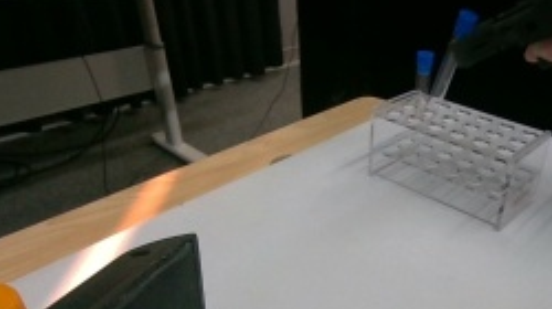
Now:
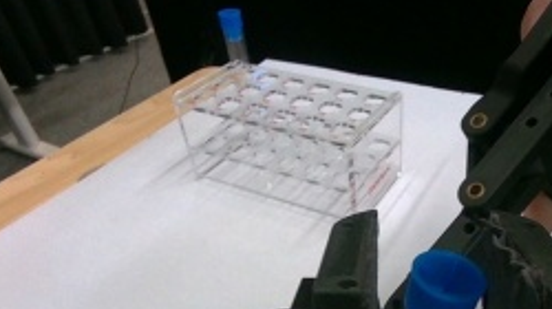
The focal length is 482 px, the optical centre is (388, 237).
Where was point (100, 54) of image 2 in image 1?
[241, 78]
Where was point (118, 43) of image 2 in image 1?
[257, 71]
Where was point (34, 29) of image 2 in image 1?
[196, 51]
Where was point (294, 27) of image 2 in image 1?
hidden
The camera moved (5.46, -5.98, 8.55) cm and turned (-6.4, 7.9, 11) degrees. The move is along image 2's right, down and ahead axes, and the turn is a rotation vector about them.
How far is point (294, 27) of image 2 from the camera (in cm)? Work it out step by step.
Match in image 1: hidden, so can't triangulate
Depth ~ 115.6 cm
